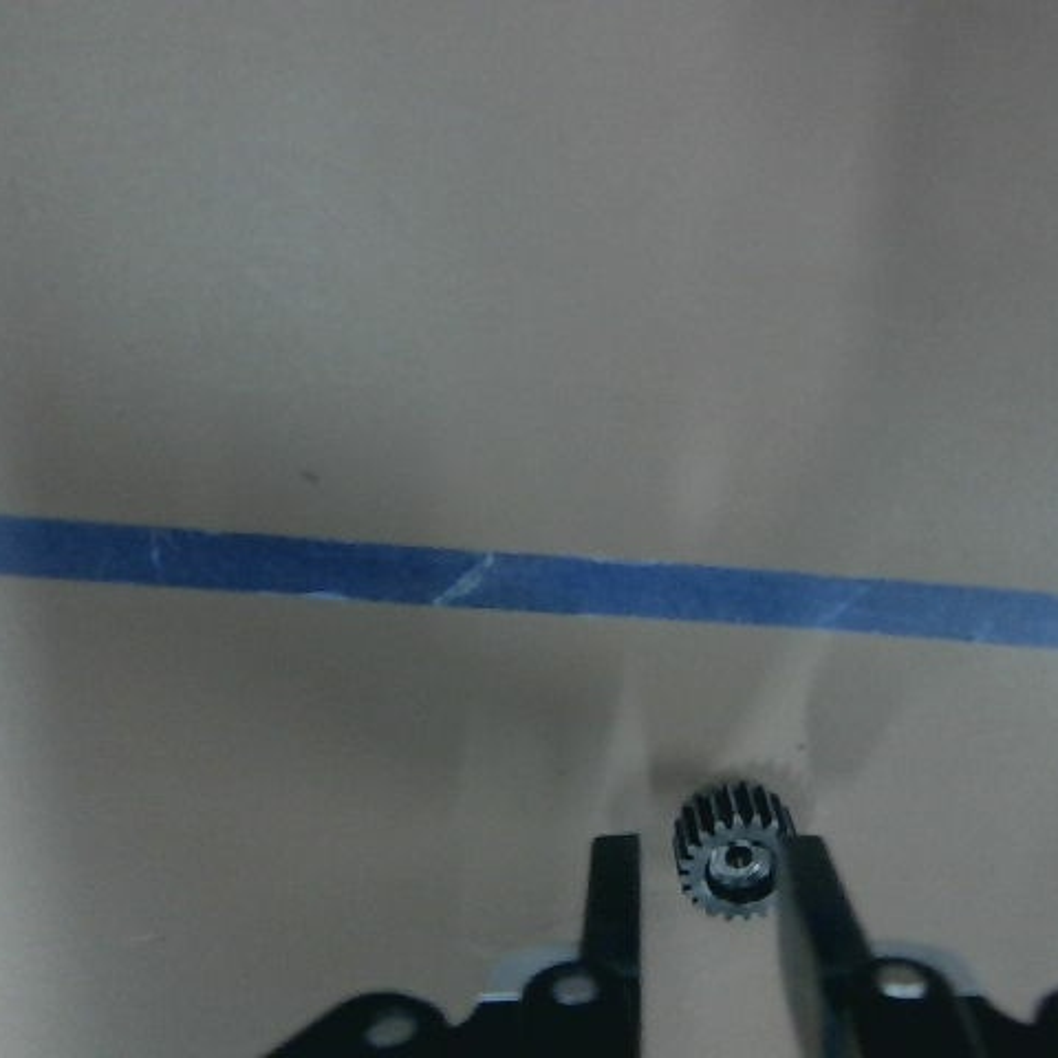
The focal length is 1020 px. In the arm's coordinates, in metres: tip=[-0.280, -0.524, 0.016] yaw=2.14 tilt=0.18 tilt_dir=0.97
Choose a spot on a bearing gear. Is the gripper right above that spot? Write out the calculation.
Bearing gear: pixel (739, 849)
Spot straight below the gripper: (700, 864)
Error right in the image ≈ 0.008 m
Error up in the image ≈ 0.000 m
Image right, in the arm's axes = (cos(yaw), sin(yaw)) = (cos(2.14), sin(2.14)) = (-0.539, 0.842)
Image up, in the arm's axes = (-sin(yaw), cos(yaw)) = (-0.842, -0.539)
Move = error right * image right + error up * image up = 0.008 * (-0.539, 0.842) + 0.000 * (-0.842, -0.539) = (-0.004, 0.007) m
New position = tip + move = (-0.280, -0.524) + (-0.004, 0.007) = (-0.284, -0.517) m
Length of the move = sqrt((-0.004)^2 + 0.007^2) = 0.008 m
Lined up (within 0.02 m)? 0.008 < 0.02, so yes
